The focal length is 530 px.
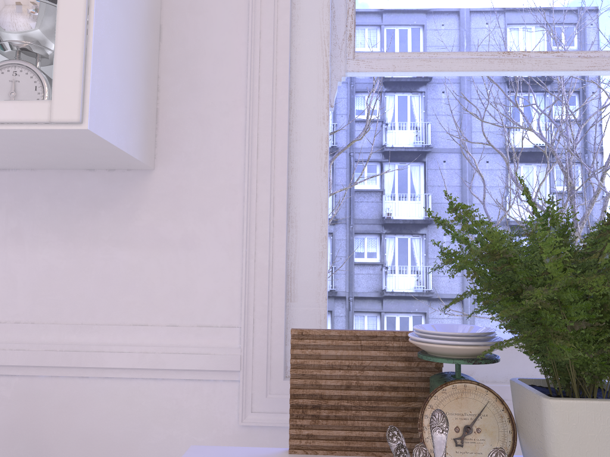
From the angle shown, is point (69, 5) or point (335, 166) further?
point (335, 166)

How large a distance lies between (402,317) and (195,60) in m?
3.61

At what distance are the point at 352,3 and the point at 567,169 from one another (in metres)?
1.99

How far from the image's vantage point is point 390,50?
1.55 meters

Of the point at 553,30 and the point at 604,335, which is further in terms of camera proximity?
the point at 553,30

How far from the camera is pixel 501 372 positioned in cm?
134

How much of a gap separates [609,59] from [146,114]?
1290 mm

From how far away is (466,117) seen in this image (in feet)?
15.6

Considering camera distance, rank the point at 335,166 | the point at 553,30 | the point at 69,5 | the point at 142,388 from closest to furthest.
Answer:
the point at 69,5 → the point at 142,388 → the point at 553,30 → the point at 335,166

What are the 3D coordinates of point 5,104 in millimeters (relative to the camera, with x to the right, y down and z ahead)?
(-578, -239, 1018)

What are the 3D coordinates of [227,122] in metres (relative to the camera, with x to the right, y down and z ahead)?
(-0.20, -0.28, 1.40)

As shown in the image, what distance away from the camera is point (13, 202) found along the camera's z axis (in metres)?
1.41

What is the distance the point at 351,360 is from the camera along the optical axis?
3.35 ft

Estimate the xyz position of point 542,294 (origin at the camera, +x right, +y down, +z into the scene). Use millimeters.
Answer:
(327, 91, 729)

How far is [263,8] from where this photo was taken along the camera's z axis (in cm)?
142

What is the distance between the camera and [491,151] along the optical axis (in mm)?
4712

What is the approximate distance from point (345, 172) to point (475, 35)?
3217 mm

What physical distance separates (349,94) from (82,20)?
13.0 feet

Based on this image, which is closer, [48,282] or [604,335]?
[604,335]

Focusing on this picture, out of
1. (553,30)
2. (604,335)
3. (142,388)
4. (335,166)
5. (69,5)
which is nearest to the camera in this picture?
(604,335)

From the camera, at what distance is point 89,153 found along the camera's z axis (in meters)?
1.22

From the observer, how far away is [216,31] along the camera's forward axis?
4.68ft

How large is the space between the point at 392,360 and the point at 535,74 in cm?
100
